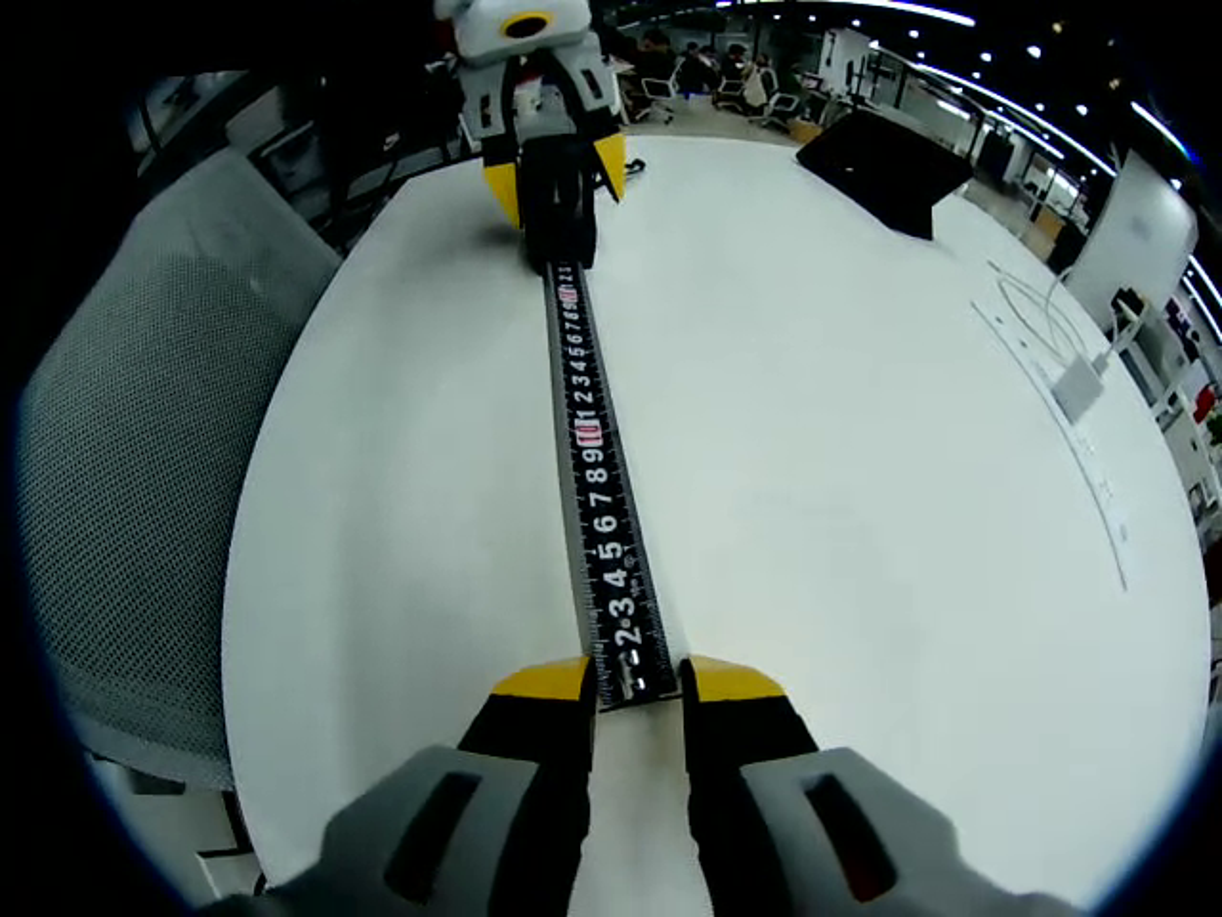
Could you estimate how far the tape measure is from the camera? 5.4 inches.
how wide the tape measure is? 1.0 inches.
